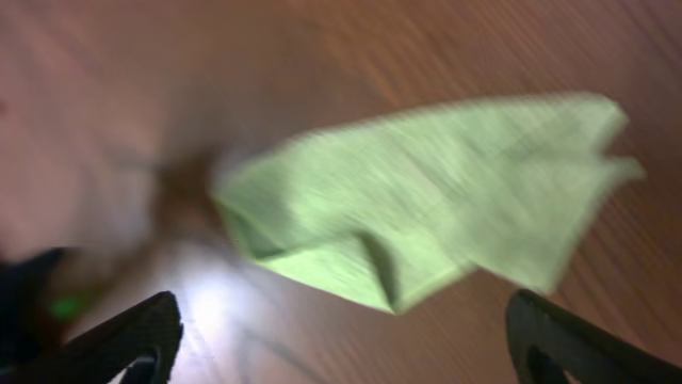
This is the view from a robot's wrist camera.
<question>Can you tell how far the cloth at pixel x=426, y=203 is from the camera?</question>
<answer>11.4 inches</answer>
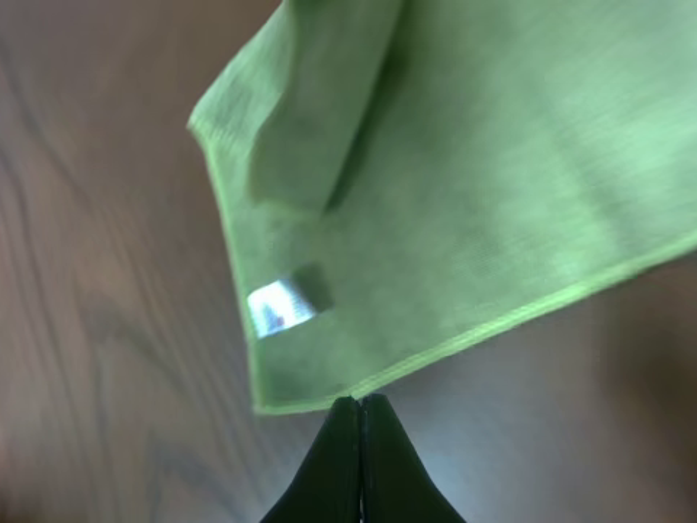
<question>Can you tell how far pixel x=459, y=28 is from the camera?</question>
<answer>7.4 inches</answer>
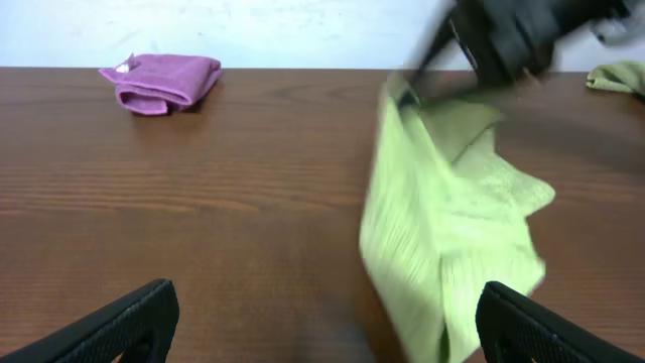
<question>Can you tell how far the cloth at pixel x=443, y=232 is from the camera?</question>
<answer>11.4 inches</answer>
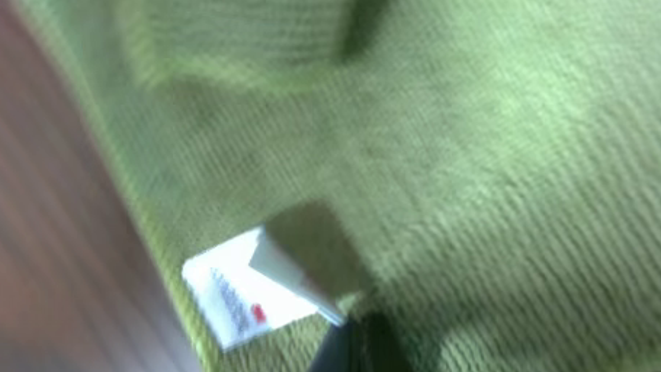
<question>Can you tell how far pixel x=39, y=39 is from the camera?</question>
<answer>4.7 inches</answer>
